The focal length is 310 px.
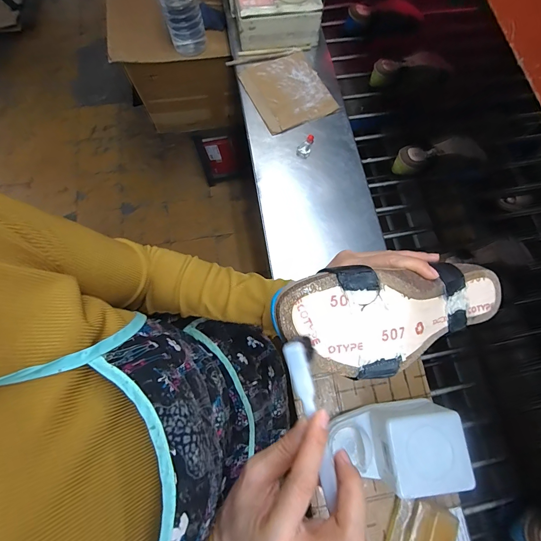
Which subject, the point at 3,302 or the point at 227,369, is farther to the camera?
the point at 227,369

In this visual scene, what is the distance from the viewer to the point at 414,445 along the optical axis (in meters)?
0.436

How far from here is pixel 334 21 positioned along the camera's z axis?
0.834 m

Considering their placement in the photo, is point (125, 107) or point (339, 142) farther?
point (125, 107)

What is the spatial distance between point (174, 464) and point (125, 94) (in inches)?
75.57

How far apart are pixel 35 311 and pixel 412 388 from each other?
56.3 cm

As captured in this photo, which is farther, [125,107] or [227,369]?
[125,107]

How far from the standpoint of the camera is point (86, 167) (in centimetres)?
164.8

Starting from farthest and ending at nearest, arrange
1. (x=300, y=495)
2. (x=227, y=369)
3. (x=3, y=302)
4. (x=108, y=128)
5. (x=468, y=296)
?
(x=108, y=128)
(x=227, y=369)
(x=468, y=296)
(x=300, y=495)
(x=3, y=302)

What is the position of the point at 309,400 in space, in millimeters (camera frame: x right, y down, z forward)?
(29, 90, 224)

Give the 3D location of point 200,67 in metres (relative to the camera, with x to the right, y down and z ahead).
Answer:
(-0.197, -0.586, 0.876)

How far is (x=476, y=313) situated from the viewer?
11.40 inches

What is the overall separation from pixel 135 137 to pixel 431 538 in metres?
1.887

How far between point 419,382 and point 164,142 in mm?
1582

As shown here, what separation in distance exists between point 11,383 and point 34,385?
1.1 centimetres

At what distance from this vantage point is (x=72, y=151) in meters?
1.672

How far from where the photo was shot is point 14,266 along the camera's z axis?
0.180m

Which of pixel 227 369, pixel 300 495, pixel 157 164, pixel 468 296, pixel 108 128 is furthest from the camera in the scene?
pixel 108 128

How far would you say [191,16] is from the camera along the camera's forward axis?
30.56 inches

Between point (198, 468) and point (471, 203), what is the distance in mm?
935

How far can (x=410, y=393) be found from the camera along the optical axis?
0.551 m

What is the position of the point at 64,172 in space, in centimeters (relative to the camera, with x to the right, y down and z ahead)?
(-105.3, -51.5, 165.4)

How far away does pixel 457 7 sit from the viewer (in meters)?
0.850
